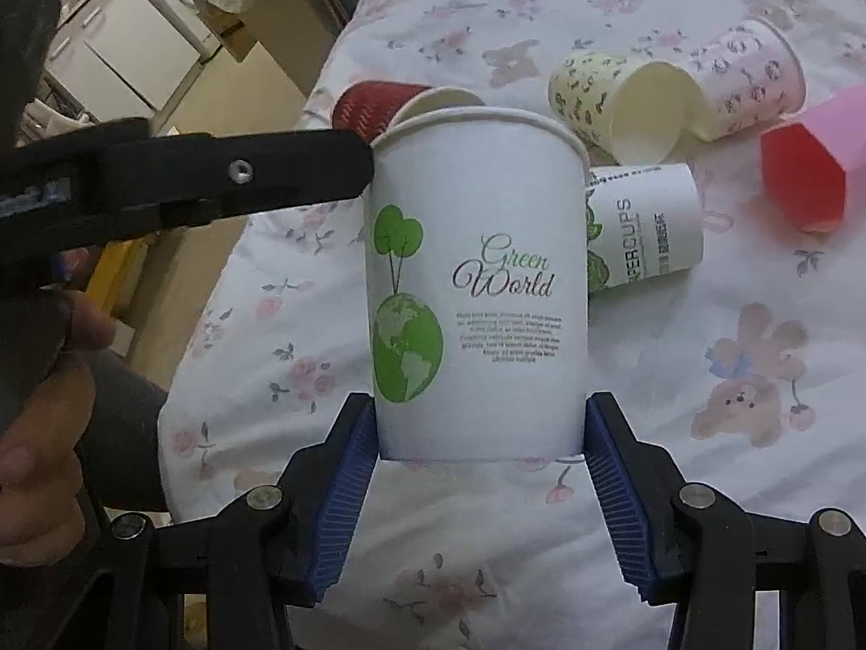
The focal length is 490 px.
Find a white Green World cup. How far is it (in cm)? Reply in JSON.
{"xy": [475, 245], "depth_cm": 10.1}
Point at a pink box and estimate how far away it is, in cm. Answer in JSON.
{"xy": [830, 156], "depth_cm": 18.4}
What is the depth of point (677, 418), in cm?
20.5
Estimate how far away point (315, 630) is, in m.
0.216
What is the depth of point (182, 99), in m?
2.097
